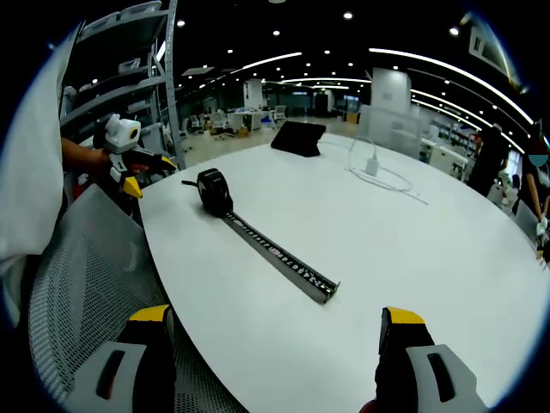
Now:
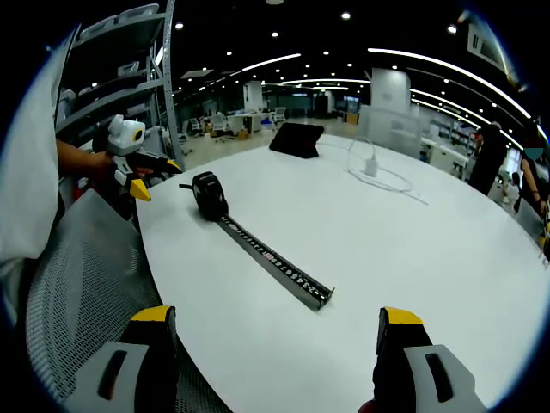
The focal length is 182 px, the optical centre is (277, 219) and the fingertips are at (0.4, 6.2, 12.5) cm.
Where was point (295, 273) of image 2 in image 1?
[301, 267]
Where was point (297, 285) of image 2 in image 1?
[304, 279]
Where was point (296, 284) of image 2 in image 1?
[302, 278]
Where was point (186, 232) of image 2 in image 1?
[189, 228]
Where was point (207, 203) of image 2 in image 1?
[212, 199]
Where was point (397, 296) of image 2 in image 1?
[398, 292]
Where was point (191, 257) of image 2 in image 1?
[196, 253]
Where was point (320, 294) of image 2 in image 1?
[326, 287]
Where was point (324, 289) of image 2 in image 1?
[330, 283]
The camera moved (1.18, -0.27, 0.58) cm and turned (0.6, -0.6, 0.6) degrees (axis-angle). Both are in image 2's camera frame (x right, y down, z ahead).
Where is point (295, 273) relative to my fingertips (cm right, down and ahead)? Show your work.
In image 1: (301, 267)
Lens distortion: small
With the camera's turn undone = (301, 267) rotated by (-0.6, 0.6, -0.6) degrees = (304, 269)
Disparity in x = 304 − 295 = 9 px, too small to triangulate
Depth by eye ≈ 22.1 cm
Right of the camera ≈ 2.3 cm
Down from the camera ≈ 6.7 cm
From the fingertips = (right, down, depth) − fingertips = (2.3, 6.7, 22.1) − (0.4, 6.2, 12.5) = (1.9, 0.5, 9.6) cm
Between the fingers? no
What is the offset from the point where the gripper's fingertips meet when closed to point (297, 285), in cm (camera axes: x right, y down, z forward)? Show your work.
In image 1: (304, 279)
Lens distortion: small
With the camera's turn undone = (304, 279) rotated by (-0.6, 0.6, -0.6) degrees = (307, 281)
Disparity in x = 307 − 297 = 10 px
Pixels from centre = 307 − 277 = 30 px
Depth = (focal length × move right − pixels from centre × move ahead) / disparity = (182 × 1.18 − 30 × 0.58) / 10 = (214.76 − 17.4) / 10 = 197.36 / 10 = 19.7 cm
Right of the camera ≈ 2.4 cm
Down from the camera ≈ 7.5 cm
From the fingertips = (right, down, depth) − fingertips = (2.4, 7.5, 19.7) − (0.4, 6.2, 12.5) = (2.0, 1.3, 7.2) cm
Between the fingers? no
